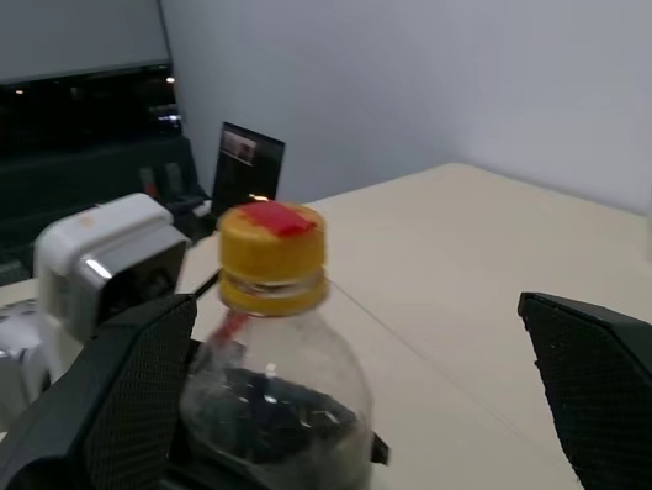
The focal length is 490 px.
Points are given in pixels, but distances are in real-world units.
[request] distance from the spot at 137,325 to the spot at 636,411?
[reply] approximately 73 millimeters
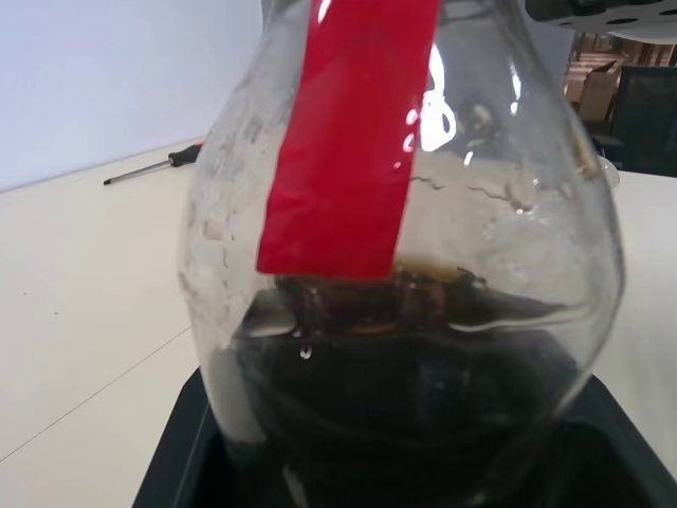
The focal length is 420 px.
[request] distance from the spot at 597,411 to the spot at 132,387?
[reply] approximately 236 millimeters
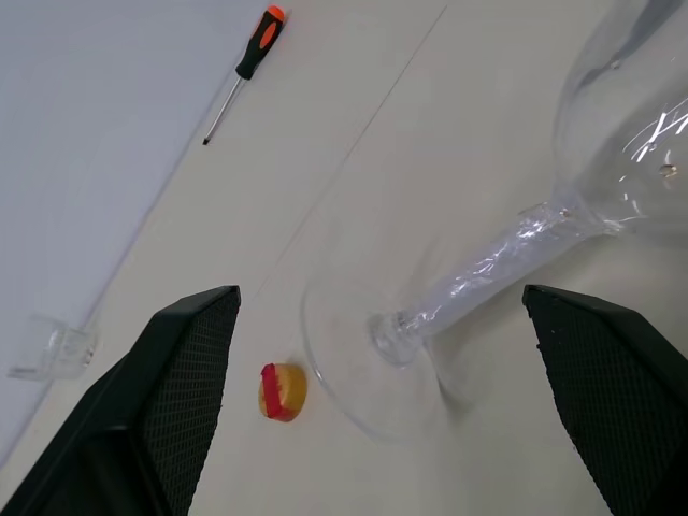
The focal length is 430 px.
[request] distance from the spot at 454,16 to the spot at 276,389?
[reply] approximately 252 millimeters
